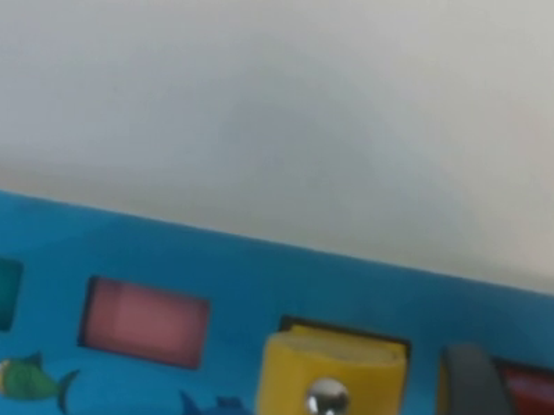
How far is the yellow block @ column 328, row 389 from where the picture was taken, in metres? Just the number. 0.114
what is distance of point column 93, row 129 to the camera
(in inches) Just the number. 6.6
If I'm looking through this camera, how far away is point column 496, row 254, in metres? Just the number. 0.156
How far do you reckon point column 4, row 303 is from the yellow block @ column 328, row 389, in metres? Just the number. 0.069
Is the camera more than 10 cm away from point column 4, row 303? yes
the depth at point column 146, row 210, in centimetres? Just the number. 16.6
